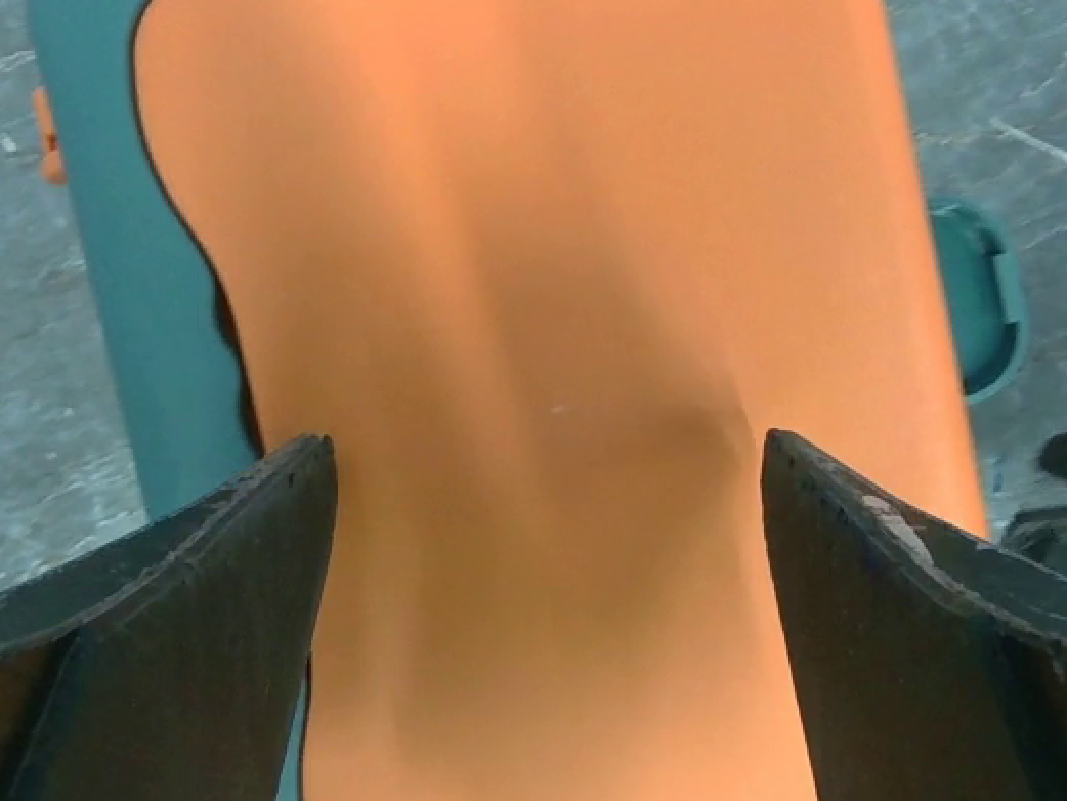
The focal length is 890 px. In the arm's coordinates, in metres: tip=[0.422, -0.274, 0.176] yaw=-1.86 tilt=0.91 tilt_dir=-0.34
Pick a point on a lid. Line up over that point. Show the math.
Lid: at (556, 320)
Spot straight below the gripper: (543, 450)
Gap right in the picture ≈ 0.003 m
Gap up in the picture ≈ 0.023 m
Picture right, in the arm's axes = (cos(yaw), sin(yaw)) = (cos(-1.86), sin(-1.86)) = (-0.285, -0.958)
Picture up, in the arm's axes = (-sin(yaw), cos(yaw)) = (0.958, -0.285)
Move = gap right × picture right + gap up × picture up = 0.003 × (-0.285, -0.958) + 0.023 × (0.958, -0.285) = (0.021, -0.009) m
Target = tip + move = (0.422, -0.274) + (0.021, -0.009) = (0.443, -0.283) m
Distance to move = √(0.021² + (-0.009)²) = 0.023 m
Already lined up (within 0.02 m)? 0.023 ≥ 0.02, so no
